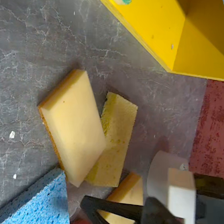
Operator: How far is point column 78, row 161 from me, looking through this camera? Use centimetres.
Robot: 33.2 centimetres
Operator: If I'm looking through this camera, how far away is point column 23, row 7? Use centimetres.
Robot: 23.5 centimetres
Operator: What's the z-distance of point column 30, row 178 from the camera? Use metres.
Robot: 0.299 metres
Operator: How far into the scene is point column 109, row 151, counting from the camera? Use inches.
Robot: 16.1 inches
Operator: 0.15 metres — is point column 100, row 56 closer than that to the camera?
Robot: no
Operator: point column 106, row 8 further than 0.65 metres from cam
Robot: no
